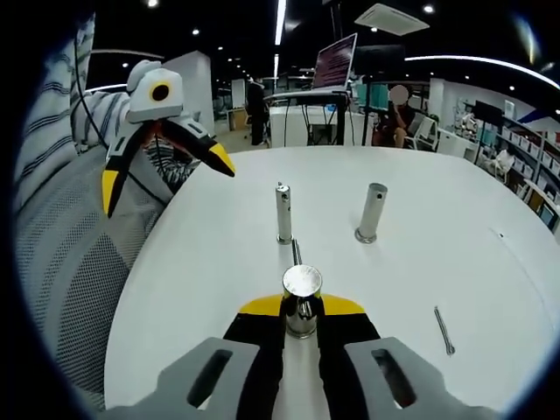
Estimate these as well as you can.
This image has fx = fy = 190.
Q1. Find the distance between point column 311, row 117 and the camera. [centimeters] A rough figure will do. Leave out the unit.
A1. 177

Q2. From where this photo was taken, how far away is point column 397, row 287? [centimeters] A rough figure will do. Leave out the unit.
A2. 14

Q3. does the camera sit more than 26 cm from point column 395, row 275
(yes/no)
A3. No.

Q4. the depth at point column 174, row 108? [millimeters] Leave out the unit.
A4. 175

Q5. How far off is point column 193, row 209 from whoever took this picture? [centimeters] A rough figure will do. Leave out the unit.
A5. 26

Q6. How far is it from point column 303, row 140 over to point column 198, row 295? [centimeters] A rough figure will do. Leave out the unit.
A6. 190

